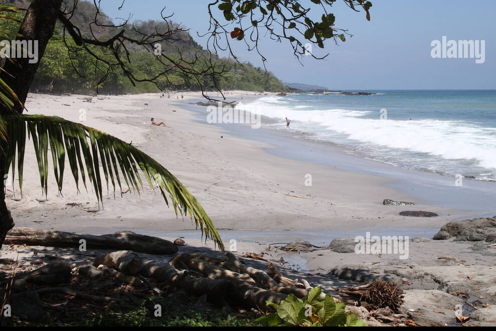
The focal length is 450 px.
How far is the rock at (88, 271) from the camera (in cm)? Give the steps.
Edges: (77, 270), (102, 273)
Real size ≈ 25.4 cm
Size in pixels = √((102 − 77)² + (273 − 270)²) = 25 px
Depth = focal length × real size ÷ size in pixels = 450 × 25.4 ÷ 25 = 457.2 cm
